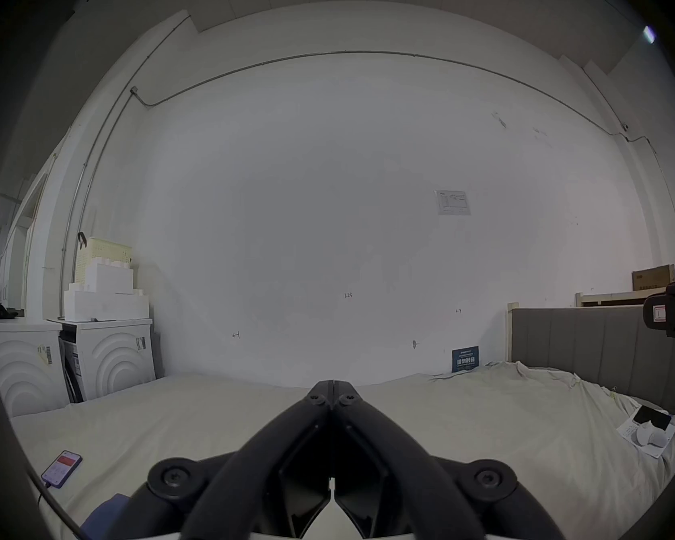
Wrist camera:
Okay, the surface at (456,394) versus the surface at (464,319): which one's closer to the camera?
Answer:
surface at (456,394)
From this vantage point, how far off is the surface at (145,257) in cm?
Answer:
129.0
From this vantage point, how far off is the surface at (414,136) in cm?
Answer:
132.1
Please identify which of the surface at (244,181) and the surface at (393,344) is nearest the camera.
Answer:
surface at (393,344)
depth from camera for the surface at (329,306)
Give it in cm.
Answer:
118.1
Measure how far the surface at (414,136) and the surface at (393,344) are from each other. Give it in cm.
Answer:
132.7
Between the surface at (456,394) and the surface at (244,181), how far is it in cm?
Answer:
162.2
